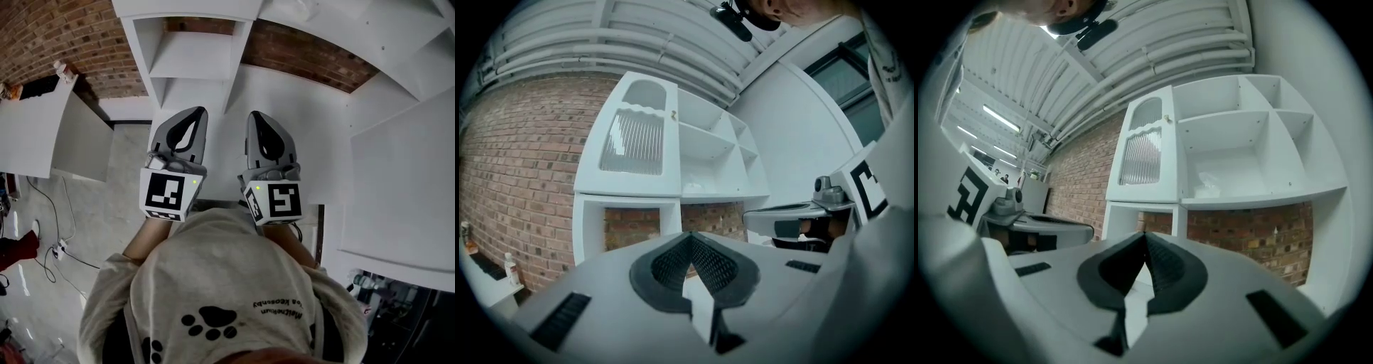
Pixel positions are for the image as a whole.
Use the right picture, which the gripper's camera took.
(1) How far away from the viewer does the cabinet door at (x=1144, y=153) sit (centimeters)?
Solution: Estimated at 41.3 cm.
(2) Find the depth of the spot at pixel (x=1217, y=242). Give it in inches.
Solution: It's 16.5 in away.
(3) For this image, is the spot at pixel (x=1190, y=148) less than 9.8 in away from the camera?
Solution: no
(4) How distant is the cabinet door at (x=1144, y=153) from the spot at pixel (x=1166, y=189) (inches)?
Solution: Looks like 7.1 in.
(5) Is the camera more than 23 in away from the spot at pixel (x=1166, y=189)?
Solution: no
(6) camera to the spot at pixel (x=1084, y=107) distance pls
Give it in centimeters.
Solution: Around 151.9 cm.
